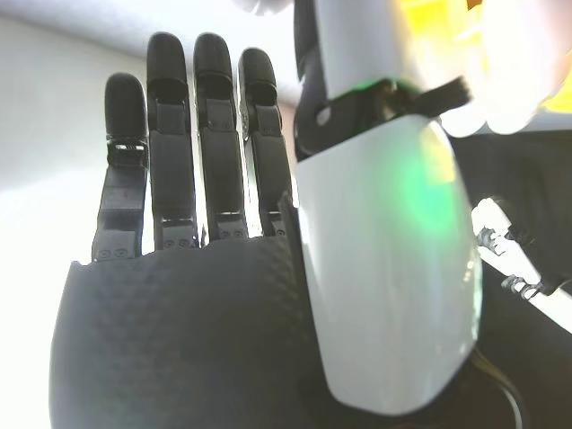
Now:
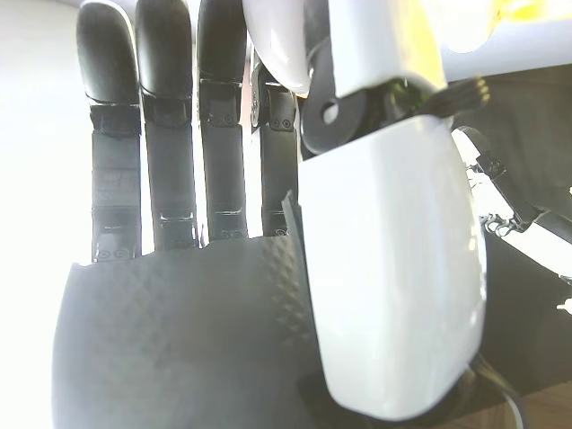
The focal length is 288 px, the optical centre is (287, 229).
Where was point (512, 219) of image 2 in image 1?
[538, 283]
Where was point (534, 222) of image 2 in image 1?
[559, 287]
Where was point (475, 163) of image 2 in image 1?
[506, 231]
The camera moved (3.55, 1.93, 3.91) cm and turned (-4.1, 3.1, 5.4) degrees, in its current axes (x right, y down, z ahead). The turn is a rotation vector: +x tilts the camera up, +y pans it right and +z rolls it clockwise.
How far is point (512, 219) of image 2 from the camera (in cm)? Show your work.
In image 1: (538, 283)
Lens distortion: too large to triangulate
Depth ~ 24.4 cm
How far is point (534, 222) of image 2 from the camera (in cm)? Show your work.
In image 1: (559, 287)
Lens distortion: too large to triangulate
Depth ~ 23.6 cm
